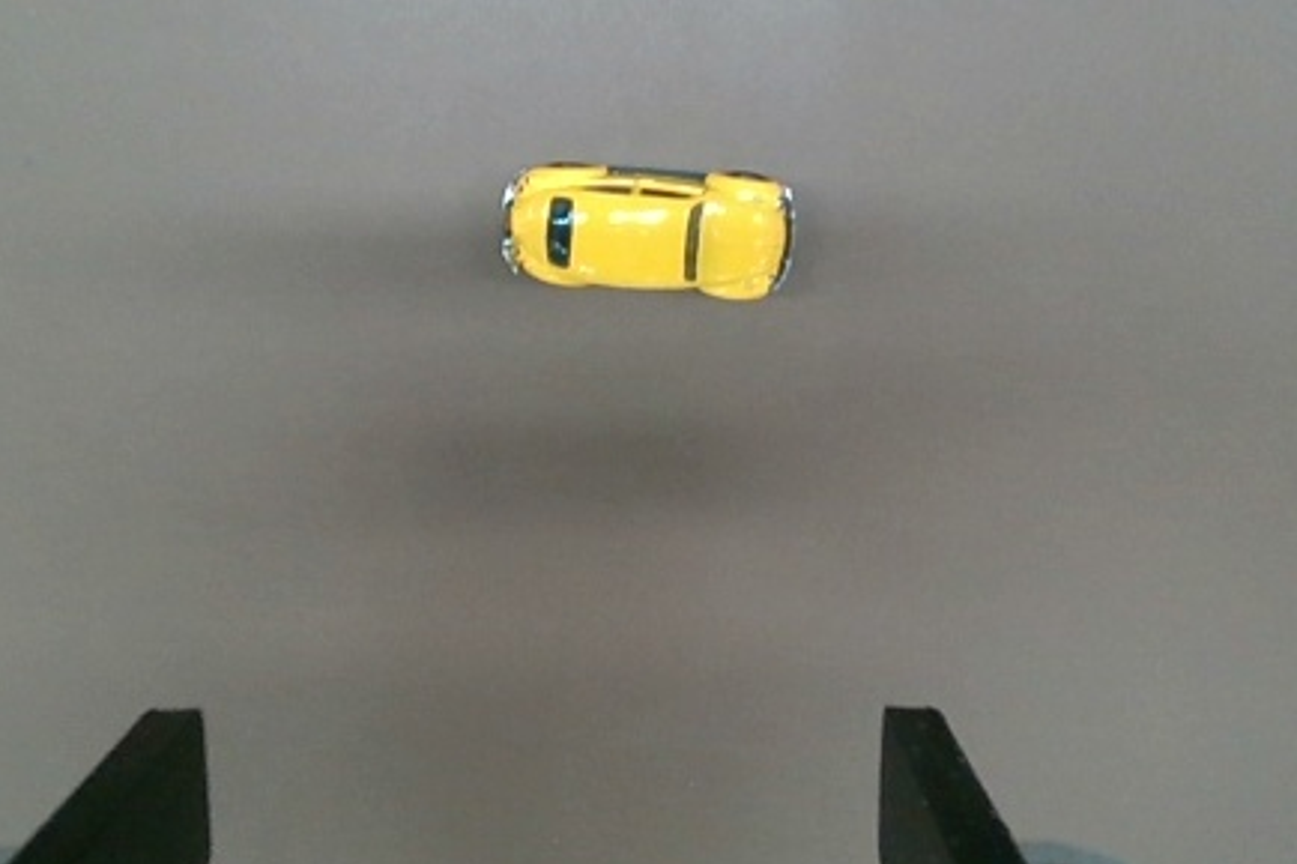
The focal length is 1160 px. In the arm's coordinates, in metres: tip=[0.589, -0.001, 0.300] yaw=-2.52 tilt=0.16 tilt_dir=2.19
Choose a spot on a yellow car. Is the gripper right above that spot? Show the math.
Yellow car: pixel (614, 225)
Going straight down, the gripper lands at: (590, 278)
Gap right in the picture ≈ 0.010 m
Gap up in the picture ≈ 0.020 m
Picture right, in the arm's axes = (cos(yaw), sin(yaw)) = (cos(-2.52), sin(-2.52)) = (-0.813, -0.582)
Picture up, in the arm's axes = (-sin(yaw), cos(yaw)) = (0.582, -0.813)
Move = gap right * picture right + gap up * picture up = 0.010 * (-0.813, -0.582) + 0.020 * (0.582, -0.813) = (0.004, -0.022) m
Goal = tip + move = (0.589, -0.001) + (0.004, -0.022) = (0.593, -0.023) m
Distance to move = sqrt(0.004^2 + (-0.022)^2) = 0.022 m
Lined up (within 0.02 m)? 0.022 >= 0.02, so no
